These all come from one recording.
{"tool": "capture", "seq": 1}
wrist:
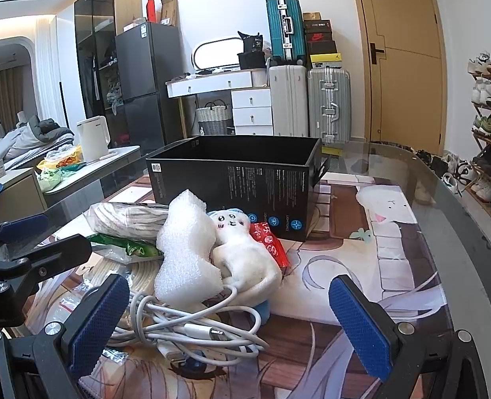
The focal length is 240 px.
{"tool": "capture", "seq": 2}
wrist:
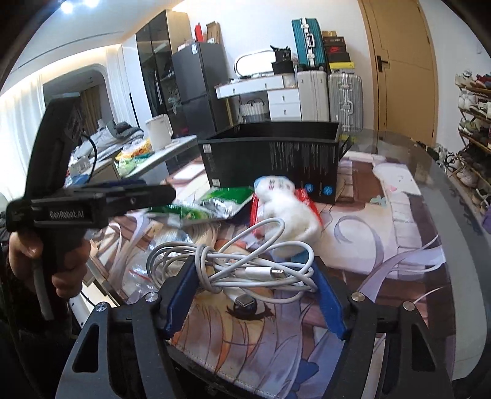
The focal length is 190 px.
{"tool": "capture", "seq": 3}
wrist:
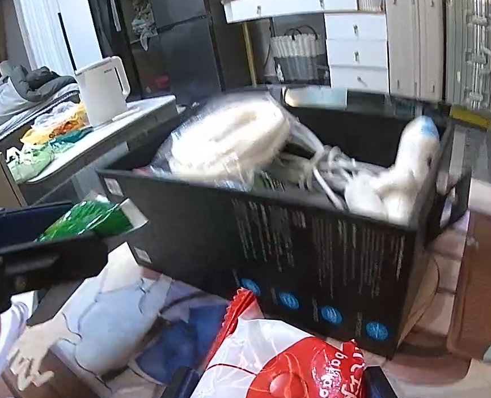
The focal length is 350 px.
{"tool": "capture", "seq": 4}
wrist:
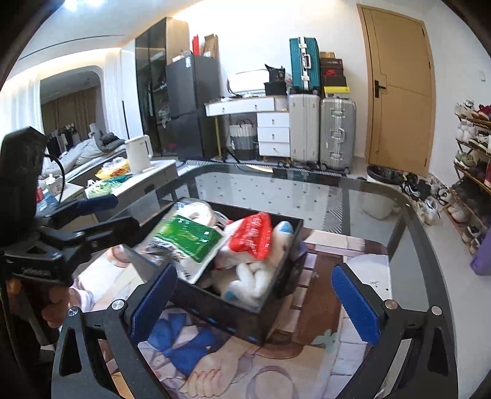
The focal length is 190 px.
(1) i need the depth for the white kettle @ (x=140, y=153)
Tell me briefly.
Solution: Roughly 95.8 centimeters.
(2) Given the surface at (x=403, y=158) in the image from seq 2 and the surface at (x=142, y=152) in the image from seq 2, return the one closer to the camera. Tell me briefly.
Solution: The surface at (x=403, y=158) in the image from seq 2 sits closer.
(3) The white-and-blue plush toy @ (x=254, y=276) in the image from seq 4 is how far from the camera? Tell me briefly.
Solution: The white-and-blue plush toy @ (x=254, y=276) in the image from seq 4 sits about 16.3 centimeters away.
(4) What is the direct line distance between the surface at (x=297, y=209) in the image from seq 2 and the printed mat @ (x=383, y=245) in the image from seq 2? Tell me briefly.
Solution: ~9.3 centimeters
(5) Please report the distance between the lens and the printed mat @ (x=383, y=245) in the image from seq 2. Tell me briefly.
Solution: Estimated at 14.2 centimeters.
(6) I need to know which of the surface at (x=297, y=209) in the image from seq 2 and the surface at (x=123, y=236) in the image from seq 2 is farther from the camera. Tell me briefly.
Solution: My answer is the surface at (x=123, y=236) in the image from seq 2.
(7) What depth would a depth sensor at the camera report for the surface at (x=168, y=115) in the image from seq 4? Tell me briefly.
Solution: That's 220.7 centimeters.
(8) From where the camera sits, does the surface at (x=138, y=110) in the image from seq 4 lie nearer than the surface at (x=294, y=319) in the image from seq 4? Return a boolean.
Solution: false
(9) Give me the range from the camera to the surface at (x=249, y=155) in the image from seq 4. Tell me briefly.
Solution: It's roughly 210.1 centimeters from the lens.
